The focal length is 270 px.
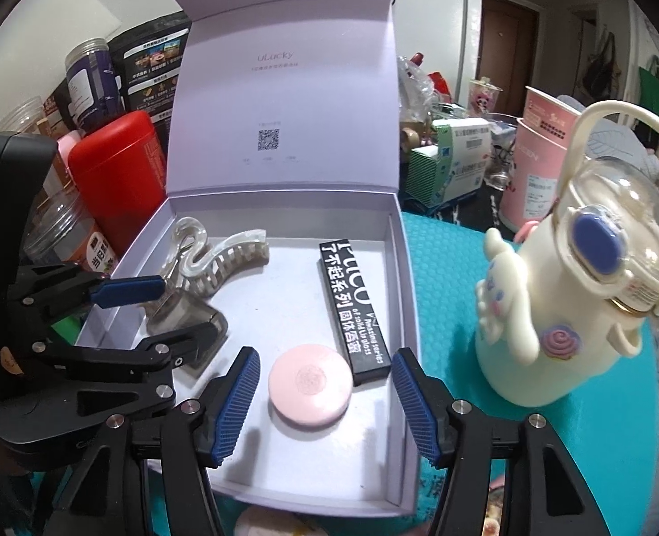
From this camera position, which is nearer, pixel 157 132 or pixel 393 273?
pixel 393 273

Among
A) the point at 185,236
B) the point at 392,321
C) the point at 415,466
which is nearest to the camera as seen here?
the point at 415,466

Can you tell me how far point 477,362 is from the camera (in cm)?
17.4

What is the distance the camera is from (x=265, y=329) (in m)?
0.197

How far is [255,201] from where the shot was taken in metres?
0.233

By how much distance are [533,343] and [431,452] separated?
0.065 meters

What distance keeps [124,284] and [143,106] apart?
0.777ft

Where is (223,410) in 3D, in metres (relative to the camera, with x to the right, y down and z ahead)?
(-0.034, 0.045, 0.075)

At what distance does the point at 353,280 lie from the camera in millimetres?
200

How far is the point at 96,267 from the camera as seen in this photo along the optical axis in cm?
18.9

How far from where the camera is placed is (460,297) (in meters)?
0.213

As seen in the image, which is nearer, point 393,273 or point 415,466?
point 415,466

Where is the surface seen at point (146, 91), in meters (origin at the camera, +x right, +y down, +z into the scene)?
(-0.212, -0.210, 0.217)

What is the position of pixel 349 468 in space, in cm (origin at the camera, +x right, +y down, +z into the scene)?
(1.2, 11.7, 12.9)

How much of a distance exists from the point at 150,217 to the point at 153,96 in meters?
0.155

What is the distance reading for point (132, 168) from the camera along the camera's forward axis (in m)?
0.190

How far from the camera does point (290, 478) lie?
0.412 ft

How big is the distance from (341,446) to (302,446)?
0.93 inches

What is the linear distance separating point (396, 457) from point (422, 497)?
0.040m

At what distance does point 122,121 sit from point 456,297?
34.0 centimetres

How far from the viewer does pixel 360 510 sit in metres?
0.084

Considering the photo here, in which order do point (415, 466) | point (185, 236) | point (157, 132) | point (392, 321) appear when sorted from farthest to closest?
1. point (157, 132)
2. point (185, 236)
3. point (392, 321)
4. point (415, 466)
